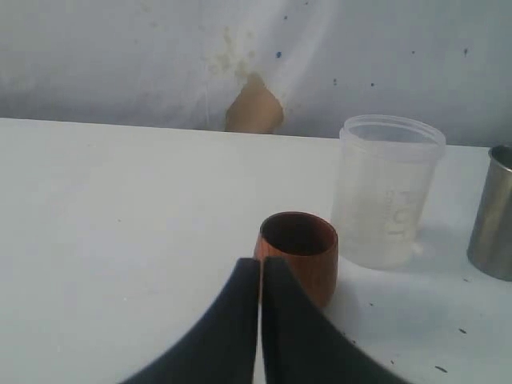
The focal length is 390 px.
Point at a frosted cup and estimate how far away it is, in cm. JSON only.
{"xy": [390, 154], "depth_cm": 36.2}
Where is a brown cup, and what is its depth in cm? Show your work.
Position in the image: (301, 238)
Opposite edges: (265, 220), (336, 275)
Apparent size = sqrt((336 - 265)**2 + (275 - 220)**2) = 90 px
Physical size ~ 7.8 cm
Distance = focal length * physical size / apparent size = 390 * 7.8 / 90 = 33.8 cm
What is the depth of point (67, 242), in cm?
44.2
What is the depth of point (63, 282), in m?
0.388
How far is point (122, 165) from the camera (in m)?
0.618
